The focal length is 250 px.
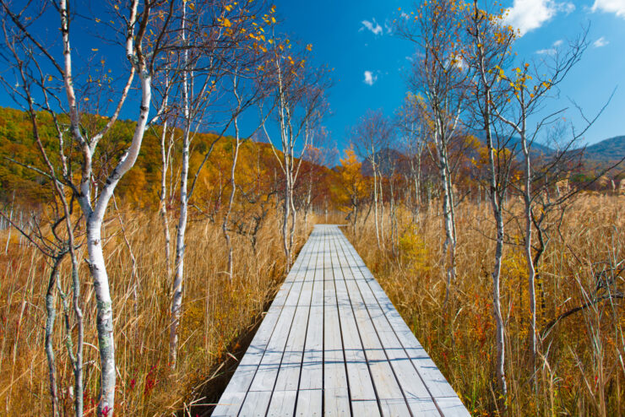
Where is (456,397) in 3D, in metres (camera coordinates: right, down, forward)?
(0.97, 1.27, 1.69)

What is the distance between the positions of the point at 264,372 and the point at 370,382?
2.71ft

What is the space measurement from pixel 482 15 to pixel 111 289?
4.42 m

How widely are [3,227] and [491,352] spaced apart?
38.8 feet

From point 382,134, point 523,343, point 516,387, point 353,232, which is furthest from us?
point 353,232

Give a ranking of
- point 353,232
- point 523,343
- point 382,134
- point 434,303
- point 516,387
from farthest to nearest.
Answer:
point 353,232 > point 382,134 > point 434,303 > point 523,343 > point 516,387

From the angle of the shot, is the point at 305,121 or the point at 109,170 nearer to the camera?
the point at 109,170

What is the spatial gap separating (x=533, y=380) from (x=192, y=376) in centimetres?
284

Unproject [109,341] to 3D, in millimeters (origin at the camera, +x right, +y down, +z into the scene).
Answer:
(-985, 645, 1221)

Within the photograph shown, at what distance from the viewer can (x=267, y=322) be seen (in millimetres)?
2896

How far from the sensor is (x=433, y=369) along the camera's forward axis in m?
1.99

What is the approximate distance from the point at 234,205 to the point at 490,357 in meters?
6.28

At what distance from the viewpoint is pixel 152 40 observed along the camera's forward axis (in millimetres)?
2844

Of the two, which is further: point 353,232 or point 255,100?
point 353,232

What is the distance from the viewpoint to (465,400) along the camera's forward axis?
2.13 metres

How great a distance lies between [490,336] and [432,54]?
11.9 ft

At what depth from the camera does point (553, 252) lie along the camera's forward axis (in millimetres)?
2963

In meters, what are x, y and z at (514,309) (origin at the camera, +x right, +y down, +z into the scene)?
(2.27, 1.13, 2.82)

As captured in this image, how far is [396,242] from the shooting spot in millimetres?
6605

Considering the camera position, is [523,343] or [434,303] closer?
[523,343]

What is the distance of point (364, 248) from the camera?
324 inches

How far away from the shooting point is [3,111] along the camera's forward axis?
1755 cm

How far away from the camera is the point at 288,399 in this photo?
174 centimetres
